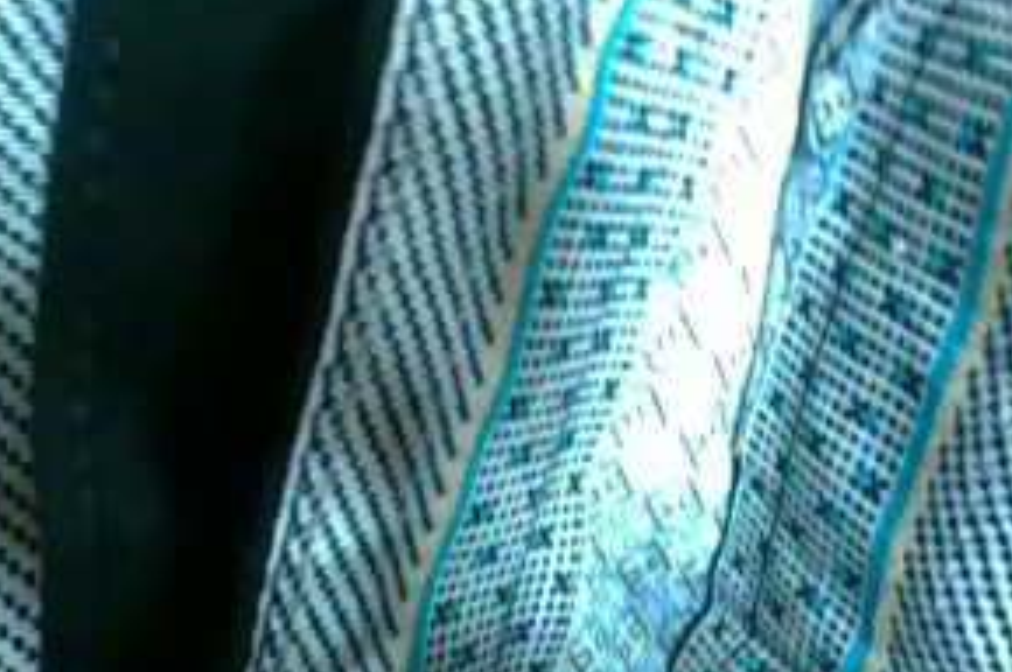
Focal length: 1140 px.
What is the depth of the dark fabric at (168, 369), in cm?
9.0
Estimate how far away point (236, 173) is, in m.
0.09
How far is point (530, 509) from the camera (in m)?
0.10
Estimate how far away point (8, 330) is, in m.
0.09
